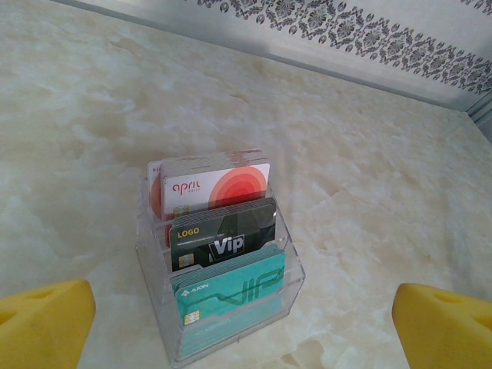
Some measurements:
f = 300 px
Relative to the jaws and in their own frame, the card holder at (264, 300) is 1.6 cm to the right, 10.4 cm down and 9.8 cm forward.
